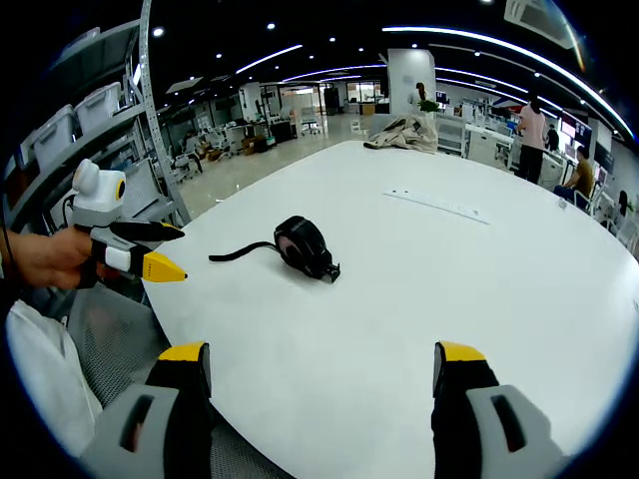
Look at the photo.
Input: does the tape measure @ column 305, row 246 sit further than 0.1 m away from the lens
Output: yes
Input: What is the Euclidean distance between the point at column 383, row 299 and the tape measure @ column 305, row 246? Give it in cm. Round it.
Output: 14 cm
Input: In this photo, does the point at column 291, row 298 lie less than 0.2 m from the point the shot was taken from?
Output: no
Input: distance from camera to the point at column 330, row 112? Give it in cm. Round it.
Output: 535 cm
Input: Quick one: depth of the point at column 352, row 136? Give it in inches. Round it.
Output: 174 in
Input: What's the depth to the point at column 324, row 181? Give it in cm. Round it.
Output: 64 cm
